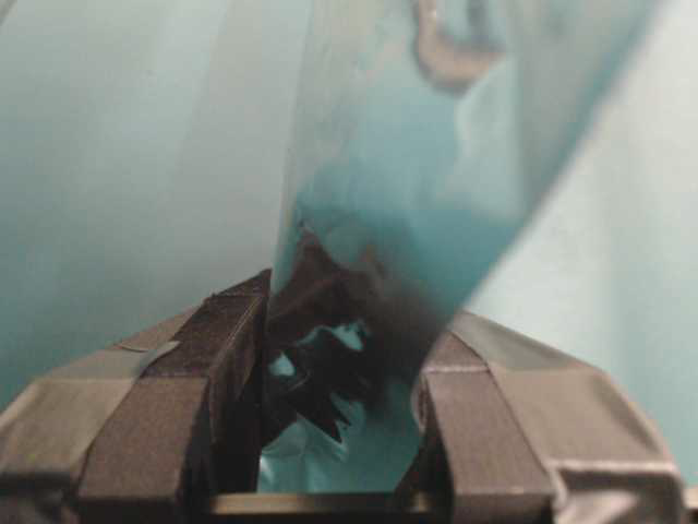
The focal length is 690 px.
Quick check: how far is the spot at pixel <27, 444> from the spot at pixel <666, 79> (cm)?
22.2 centimeters
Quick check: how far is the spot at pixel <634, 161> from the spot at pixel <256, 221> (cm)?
11.3 centimeters
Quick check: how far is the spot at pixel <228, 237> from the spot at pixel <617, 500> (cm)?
12.3 centimeters
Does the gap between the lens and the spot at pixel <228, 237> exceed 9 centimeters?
yep
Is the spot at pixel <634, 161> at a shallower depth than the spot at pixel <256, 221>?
nope
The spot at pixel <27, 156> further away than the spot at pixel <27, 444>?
yep
